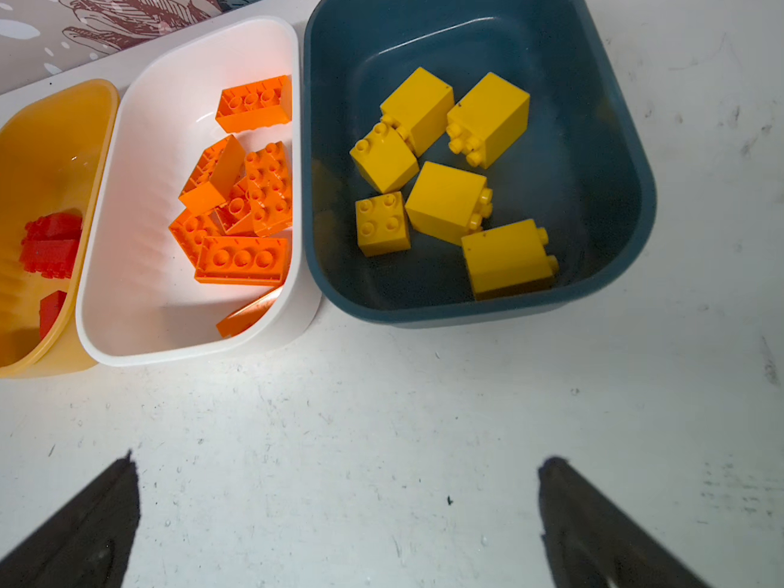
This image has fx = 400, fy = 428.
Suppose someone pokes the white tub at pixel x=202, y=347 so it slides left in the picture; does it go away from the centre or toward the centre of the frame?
away from the centre
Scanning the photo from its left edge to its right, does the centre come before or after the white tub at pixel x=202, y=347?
after
